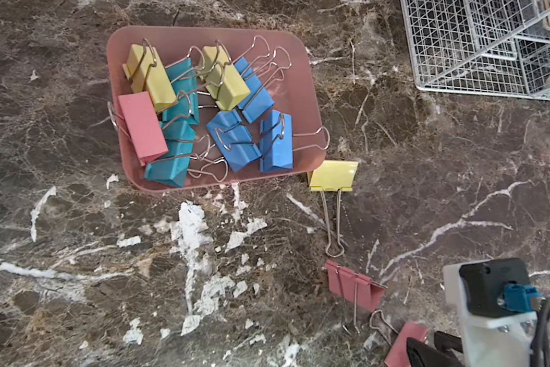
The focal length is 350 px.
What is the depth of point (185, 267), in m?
0.310
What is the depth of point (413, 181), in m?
0.424
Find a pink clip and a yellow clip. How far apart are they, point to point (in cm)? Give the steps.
Pink clip: pixel (135, 104), depth ≈ 28.5 cm
Yellow clip: pixel (145, 67), depth ≈ 29.4 cm
Offset in the image plane ≈ 3.2 cm
Depth offset = 29.4 - 28.5 = 0.9 cm
Total distance = √(offset in the image plane² + depth offset²) = √(3.2² + 0.9²) = 3.3 cm
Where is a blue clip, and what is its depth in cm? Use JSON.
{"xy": [225, 128], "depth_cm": 32.5}
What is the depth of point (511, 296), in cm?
22.5
